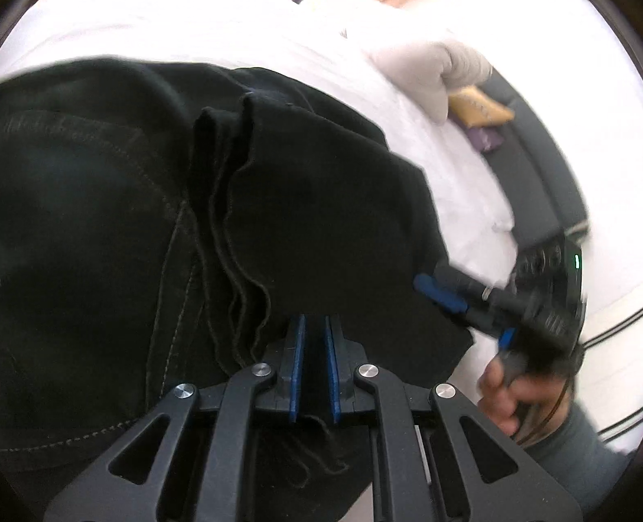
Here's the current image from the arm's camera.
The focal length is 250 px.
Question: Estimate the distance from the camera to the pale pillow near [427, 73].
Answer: About 82.0 centimeters.

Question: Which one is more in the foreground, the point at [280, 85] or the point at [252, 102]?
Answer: The point at [252, 102].

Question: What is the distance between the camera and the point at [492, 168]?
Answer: About 143.2 centimeters.

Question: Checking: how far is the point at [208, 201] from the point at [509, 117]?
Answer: About 198.7 centimeters.

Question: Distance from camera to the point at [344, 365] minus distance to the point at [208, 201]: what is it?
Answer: About -2.5 centimeters.

